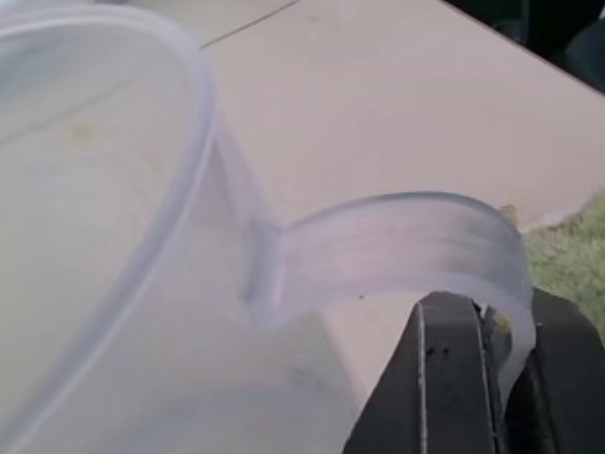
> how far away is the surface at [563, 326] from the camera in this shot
0.073 m
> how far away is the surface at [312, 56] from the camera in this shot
0.291 m
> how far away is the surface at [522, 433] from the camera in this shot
0.066 m
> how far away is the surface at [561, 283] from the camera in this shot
0.155 m
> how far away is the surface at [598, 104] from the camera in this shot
0.243 m
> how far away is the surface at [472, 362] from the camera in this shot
0.068 m
